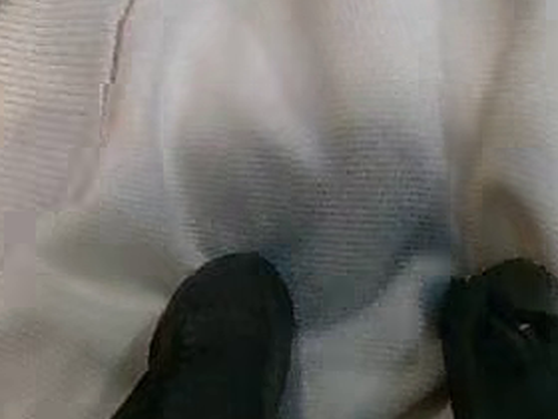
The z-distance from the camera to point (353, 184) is 9.4 centimeters.
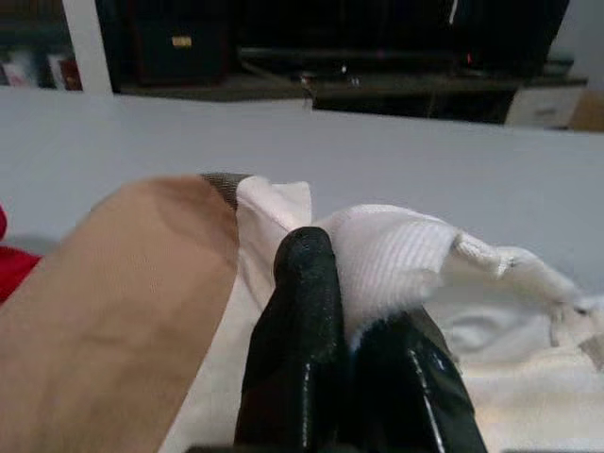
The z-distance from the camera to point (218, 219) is 15.1 centimeters.
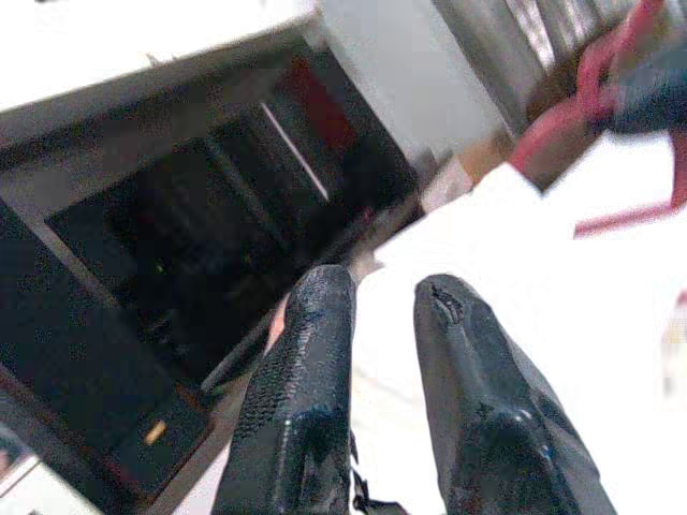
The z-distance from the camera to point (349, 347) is 7.2 centimeters.
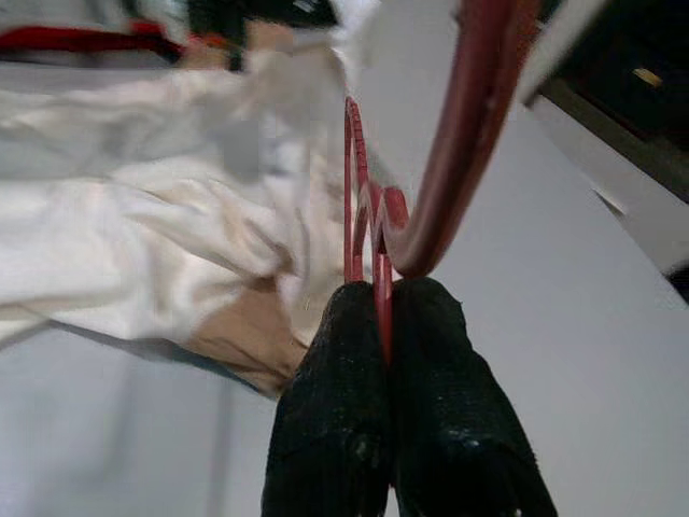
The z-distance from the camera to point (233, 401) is 21.5 centimeters.
